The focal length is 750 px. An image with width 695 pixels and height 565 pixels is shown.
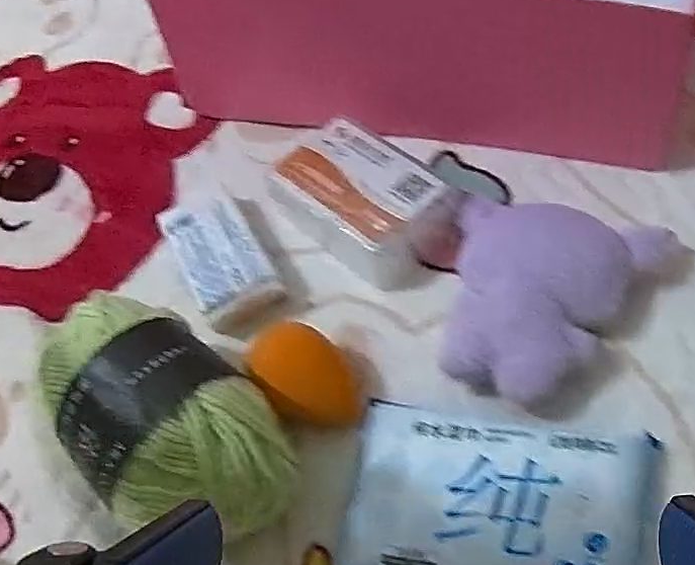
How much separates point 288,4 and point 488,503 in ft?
0.87

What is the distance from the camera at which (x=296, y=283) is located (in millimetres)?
403

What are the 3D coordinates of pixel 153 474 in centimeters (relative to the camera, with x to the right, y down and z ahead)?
(-7.9, 7.5, 29.0)

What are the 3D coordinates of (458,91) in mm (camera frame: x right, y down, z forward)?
(58, -103, 394)

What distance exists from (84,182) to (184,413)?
0.24 m

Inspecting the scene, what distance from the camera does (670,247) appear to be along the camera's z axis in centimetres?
36.5

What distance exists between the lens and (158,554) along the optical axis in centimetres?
10.5

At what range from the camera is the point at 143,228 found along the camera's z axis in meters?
0.44

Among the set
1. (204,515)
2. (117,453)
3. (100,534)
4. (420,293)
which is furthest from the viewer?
(420,293)

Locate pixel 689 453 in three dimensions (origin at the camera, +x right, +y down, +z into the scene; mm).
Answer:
(154, 76, 309)

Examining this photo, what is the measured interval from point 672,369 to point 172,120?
345 millimetres

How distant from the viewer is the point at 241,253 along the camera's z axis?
40.0 cm

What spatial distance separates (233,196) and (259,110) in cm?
5.7

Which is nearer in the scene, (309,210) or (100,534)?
(100,534)

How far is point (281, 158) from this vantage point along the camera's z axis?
0.45 m

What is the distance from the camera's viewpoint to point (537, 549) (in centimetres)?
28.6

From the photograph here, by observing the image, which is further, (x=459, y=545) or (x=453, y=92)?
(x=453, y=92)

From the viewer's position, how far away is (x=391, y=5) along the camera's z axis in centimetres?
35.5

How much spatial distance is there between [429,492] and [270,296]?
13.7 centimetres

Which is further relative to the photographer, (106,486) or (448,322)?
(448,322)

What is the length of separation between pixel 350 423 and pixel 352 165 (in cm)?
13.9

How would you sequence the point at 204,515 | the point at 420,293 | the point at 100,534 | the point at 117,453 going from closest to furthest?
the point at 204,515, the point at 117,453, the point at 100,534, the point at 420,293

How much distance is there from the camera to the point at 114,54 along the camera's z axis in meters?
0.54
